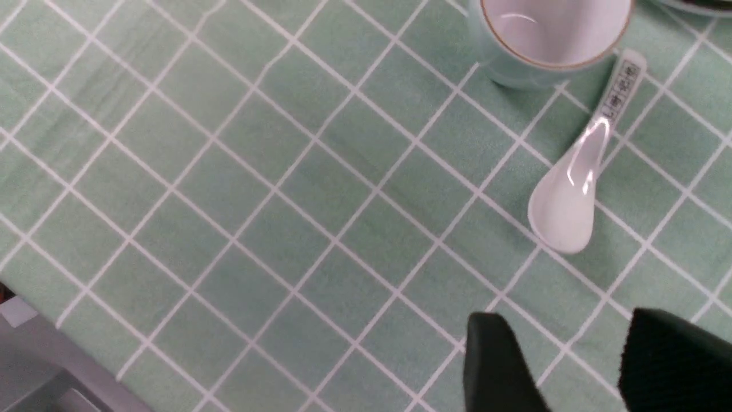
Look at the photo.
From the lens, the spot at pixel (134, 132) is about 317 mm away.
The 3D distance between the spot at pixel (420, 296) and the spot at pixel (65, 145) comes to 234 mm.
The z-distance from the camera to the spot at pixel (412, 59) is 318 mm.
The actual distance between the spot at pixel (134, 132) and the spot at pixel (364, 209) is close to 147 mm.
